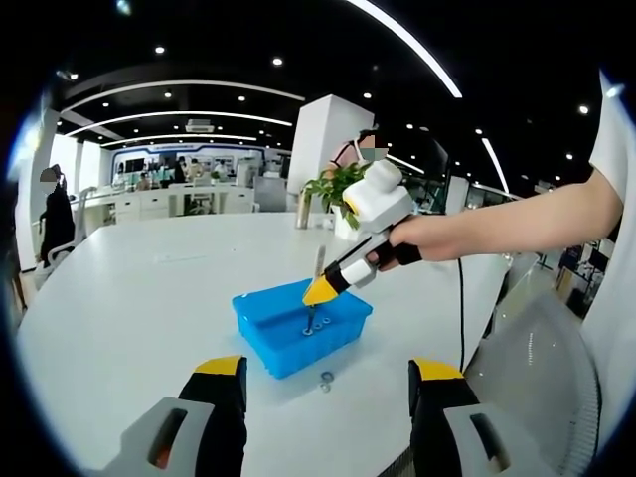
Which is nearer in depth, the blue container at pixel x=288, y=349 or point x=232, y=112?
The blue container at pixel x=288, y=349
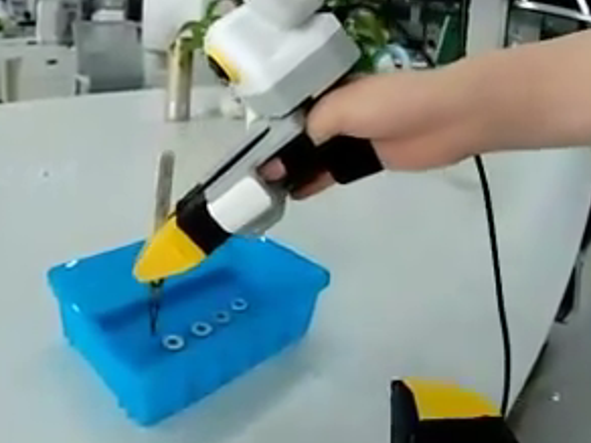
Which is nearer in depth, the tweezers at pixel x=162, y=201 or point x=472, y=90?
Point x=472, y=90
